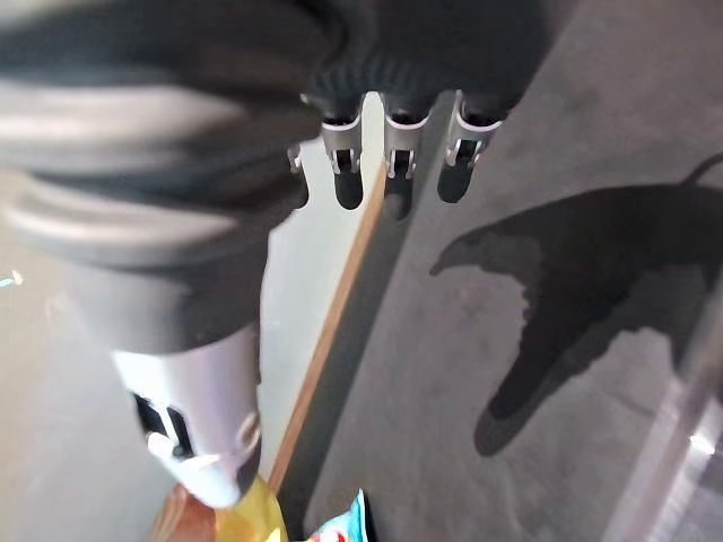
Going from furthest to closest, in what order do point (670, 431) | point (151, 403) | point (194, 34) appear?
point (670, 431)
point (151, 403)
point (194, 34)

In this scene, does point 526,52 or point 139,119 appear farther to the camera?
point 526,52

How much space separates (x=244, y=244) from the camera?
0.175 feet

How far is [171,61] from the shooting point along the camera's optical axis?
37 mm

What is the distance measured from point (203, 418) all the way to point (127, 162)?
4.6 cm

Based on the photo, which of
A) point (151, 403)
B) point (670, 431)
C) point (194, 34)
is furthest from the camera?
point (670, 431)

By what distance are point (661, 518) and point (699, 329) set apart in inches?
2.45

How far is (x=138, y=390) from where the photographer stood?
0.061 m

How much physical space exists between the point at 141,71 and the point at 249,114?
0.012 metres

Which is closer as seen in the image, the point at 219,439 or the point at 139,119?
the point at 139,119

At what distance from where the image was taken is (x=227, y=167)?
4.6 centimetres

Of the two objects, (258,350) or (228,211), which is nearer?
(228,211)

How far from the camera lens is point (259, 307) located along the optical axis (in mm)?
66

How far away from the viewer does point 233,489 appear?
79 mm

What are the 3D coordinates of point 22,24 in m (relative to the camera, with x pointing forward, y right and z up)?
(0.034, -0.032, 0.026)

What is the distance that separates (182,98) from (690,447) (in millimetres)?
161

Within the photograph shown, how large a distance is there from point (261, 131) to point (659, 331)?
0.487 ft

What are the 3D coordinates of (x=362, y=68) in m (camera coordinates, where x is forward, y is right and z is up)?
(0.065, 0.003, 0.040)

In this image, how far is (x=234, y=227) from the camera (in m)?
0.051

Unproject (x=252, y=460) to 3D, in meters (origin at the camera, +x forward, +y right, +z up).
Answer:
(0.079, -0.020, -0.038)

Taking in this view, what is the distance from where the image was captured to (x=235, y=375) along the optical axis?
0.066m

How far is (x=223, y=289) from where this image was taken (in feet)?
0.185
